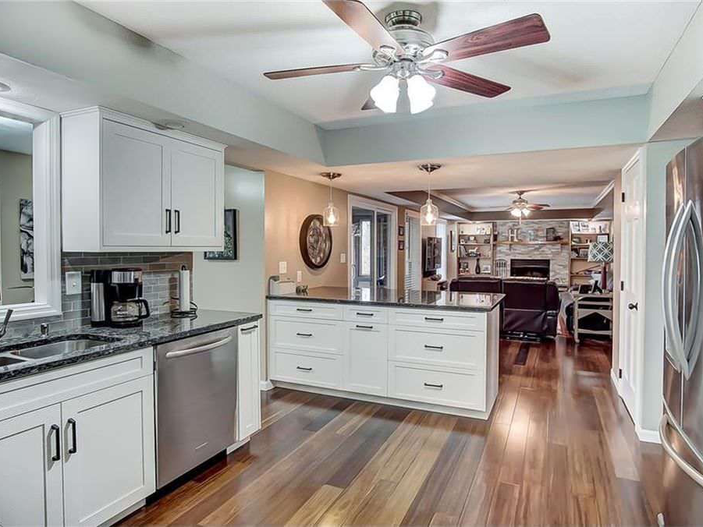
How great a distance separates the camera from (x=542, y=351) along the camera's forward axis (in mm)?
5667

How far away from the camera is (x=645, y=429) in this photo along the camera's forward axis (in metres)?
3.08

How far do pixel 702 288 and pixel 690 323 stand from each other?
0.45ft

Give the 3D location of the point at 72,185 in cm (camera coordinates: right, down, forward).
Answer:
(-149, -42, 250)

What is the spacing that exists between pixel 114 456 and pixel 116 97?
171 cm

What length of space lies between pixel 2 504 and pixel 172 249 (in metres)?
1.53

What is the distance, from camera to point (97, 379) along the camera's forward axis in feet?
6.77

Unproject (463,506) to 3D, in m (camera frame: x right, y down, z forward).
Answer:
(0.57, 1.24, 2.29)

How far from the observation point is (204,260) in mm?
4381

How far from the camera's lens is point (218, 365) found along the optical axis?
107 inches

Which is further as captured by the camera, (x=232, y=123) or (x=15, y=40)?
(x=232, y=123)

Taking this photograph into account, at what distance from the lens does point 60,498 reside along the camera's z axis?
1919mm

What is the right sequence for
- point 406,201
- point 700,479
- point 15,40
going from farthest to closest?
point 406,201 → point 15,40 → point 700,479

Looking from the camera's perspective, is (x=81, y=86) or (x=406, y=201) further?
(x=406, y=201)

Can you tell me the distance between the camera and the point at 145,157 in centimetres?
267

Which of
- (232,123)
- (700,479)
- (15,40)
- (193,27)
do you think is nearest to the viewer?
(700,479)

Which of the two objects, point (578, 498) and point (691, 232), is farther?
point (578, 498)

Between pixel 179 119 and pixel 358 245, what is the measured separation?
13.0 ft

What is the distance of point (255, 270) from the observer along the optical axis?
424 cm

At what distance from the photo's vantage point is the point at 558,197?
8.11 metres

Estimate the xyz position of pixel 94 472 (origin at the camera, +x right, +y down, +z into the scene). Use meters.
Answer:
(-1.13, 0.92, 2.05)

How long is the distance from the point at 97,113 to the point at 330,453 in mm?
2365

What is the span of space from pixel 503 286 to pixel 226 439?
4.66 m
